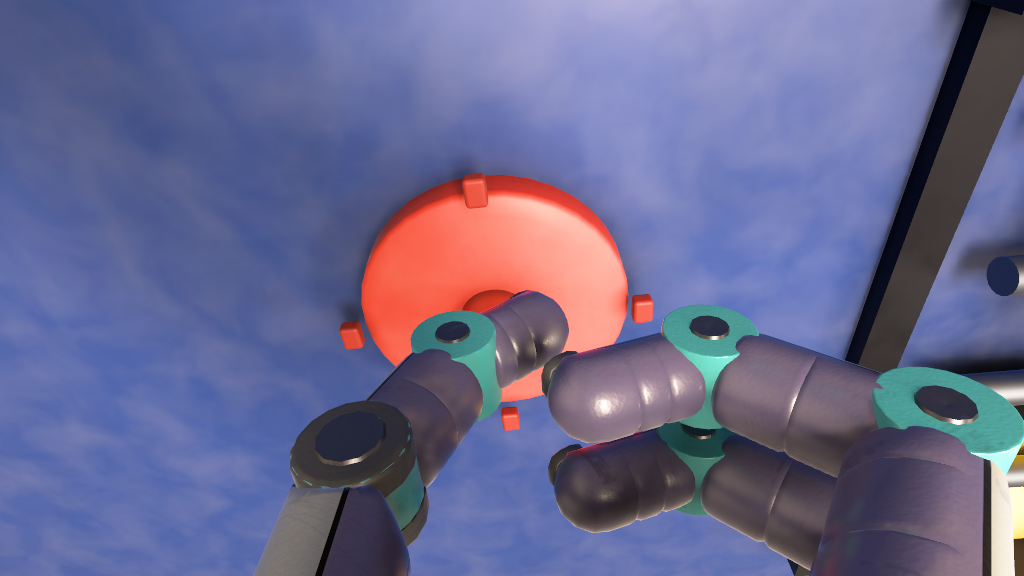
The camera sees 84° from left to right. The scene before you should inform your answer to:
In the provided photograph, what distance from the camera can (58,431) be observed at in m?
0.375

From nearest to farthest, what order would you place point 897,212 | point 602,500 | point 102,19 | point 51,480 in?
point 602,500, point 102,19, point 897,212, point 51,480

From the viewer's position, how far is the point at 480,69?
0.244 m

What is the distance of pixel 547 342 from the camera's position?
10.9cm

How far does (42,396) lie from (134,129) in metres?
0.210

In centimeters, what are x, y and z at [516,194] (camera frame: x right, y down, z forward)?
(0.2, -4.3, 26.0)

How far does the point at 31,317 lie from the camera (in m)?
0.318

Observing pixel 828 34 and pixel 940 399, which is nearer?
pixel 940 399

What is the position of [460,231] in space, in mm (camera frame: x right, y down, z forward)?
(-24, -26, 266)

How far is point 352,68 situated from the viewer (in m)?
0.242

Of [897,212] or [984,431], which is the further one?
[897,212]

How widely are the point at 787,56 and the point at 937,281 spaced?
0.169 metres

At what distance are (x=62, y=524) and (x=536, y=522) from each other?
0.365 m

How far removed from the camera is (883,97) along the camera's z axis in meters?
0.255

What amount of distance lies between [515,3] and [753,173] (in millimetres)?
137

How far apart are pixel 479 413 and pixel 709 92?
8.21 inches

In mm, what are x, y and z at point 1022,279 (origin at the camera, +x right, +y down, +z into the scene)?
(247, -4, 276)

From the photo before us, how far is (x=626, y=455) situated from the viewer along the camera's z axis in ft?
0.294

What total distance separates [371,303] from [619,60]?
16.5 centimetres

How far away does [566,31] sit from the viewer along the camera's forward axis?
0.236m

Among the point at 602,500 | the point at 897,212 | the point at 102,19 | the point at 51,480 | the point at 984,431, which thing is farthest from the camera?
the point at 51,480

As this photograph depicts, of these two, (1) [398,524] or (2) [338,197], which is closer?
(1) [398,524]

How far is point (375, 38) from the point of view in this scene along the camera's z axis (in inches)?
9.27
